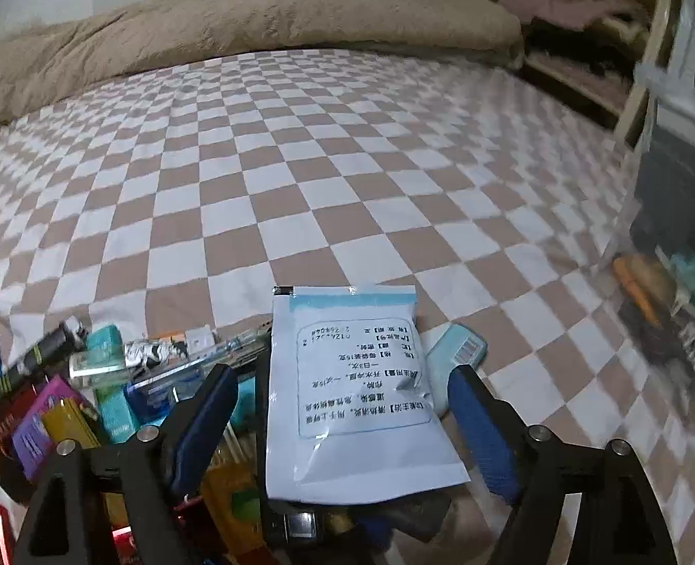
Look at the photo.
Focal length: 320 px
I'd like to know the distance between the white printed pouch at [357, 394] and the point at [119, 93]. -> about 68.8 cm
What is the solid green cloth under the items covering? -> The cloth isn't solid green; it has a brown and white checkered pattern, and it seems to cover a bed.
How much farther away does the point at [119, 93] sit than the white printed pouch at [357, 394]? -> about 31.4 cm
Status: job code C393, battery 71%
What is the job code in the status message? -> C393
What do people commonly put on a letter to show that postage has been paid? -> A stamp
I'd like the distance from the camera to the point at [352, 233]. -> about 21.2 cm
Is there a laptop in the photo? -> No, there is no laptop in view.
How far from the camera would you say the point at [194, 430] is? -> about 7.1 cm
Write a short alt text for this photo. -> A gripper's two fingers on either side of a printed packet, with a pile of small colorful items beside it on checkered fabric.
